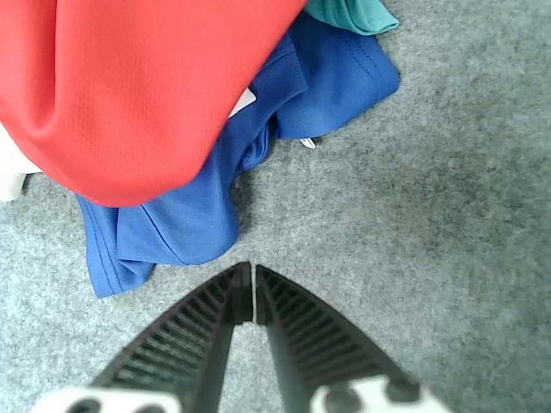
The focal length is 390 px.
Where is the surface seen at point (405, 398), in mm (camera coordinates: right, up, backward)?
(25, -36, -73)

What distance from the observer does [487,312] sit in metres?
0.210

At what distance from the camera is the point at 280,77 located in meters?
0.196

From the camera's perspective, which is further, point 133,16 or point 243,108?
point 243,108

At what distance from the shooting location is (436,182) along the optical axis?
21.7 centimetres

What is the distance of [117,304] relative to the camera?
251 millimetres

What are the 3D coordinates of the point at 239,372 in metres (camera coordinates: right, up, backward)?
(-0.021, -0.100, -0.234)

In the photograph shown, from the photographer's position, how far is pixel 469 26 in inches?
8.52

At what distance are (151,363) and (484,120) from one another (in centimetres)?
20.8

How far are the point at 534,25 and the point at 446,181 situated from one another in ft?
0.318

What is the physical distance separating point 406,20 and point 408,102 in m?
0.048

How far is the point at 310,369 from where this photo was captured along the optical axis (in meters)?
0.084

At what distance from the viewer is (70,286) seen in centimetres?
25.8

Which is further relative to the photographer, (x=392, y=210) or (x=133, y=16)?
(x=392, y=210)

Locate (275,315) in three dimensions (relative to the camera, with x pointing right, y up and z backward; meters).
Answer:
(0.000, -0.029, -0.106)

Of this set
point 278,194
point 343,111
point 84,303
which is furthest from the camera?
point 84,303

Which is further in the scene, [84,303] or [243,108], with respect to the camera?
[84,303]

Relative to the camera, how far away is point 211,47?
0.385ft

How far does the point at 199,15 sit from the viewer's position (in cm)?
11.4

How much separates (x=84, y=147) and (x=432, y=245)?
0.590 ft

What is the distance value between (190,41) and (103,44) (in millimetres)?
24

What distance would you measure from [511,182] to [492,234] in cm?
3.0

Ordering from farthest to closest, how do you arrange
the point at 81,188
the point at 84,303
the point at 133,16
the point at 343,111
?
the point at 84,303, the point at 343,111, the point at 81,188, the point at 133,16
